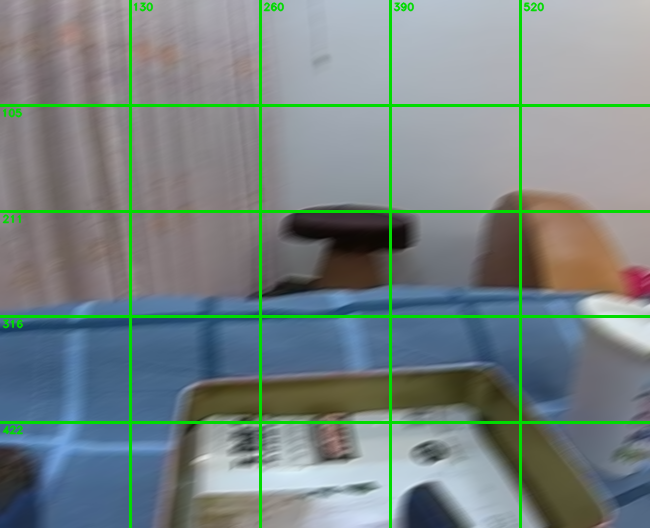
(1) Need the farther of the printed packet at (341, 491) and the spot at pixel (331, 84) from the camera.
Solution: spot at pixel (331, 84)
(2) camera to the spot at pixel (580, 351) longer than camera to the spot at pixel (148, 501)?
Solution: yes
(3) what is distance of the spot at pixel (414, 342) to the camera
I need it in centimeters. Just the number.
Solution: 32.6
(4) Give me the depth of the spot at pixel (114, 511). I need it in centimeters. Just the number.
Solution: 19.0
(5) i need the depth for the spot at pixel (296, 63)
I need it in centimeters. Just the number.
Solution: 240.9
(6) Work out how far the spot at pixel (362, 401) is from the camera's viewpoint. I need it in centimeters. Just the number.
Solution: 27.1
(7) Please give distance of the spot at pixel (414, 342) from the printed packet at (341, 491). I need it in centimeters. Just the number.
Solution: 13.7
